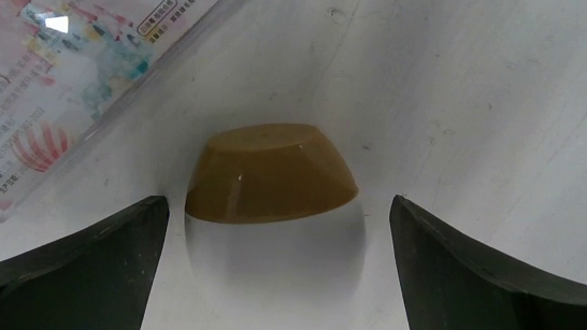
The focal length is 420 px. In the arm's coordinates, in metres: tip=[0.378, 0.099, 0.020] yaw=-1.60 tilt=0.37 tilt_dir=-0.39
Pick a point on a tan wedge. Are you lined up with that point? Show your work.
Tan wedge: at (271, 187)
Spot straight below the gripper: (277, 205)
Offset right in the picture ~ -0.003 m
Offset up in the picture ~ 0.021 m
Picture right, in the arm's axes = (cos(yaw), sin(yaw)) = (cos(-1.60), sin(-1.60)) = (-0.029, -1.000)
Picture up, in the arm's axes = (-sin(yaw), cos(yaw)) = (1.000, -0.029)
Move = offset right * picture right + offset up * picture up = -0.003 * (-0.029, -1.000) + 0.021 * (1.000, -0.029) = (0.021, 0.002) m
Goal = tip + move = (0.378, 0.099) + (0.021, 0.002) = (0.399, 0.101) m
Length of the move = sqrt(0.021**2 + 0.002**2) = 0.021 m
Lined up (within 0.02 m)? 0.021 >= 0.02, so no
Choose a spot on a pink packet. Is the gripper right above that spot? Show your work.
Pink packet: at (68, 77)
Spot straight below the gripper: (277, 205)
Offset right in the picture ~ -0.055 m
Offset up in the picture ~ 0.052 m
Picture right, in the arm's axes = (cos(yaw), sin(yaw)) = (cos(-1.60), sin(-1.60)) = (-0.029, -1.000)
Picture up, in the arm's axes = (-sin(yaw), cos(yaw)) = (1.000, -0.029)
Move = offset right * picture right + offset up * picture up = -0.055 * (-0.029, -1.000) + 0.052 * (1.000, -0.029) = (0.054, 0.053) m
Goal = tip + move = (0.378, 0.099) + (0.054, 0.053) = (0.432, 0.152) m
Length of the move = sqrt(0.054**2 + 0.053**2) = 0.076 m
Lined up (within 0.02 m)? 0.076 >= 0.02, so no
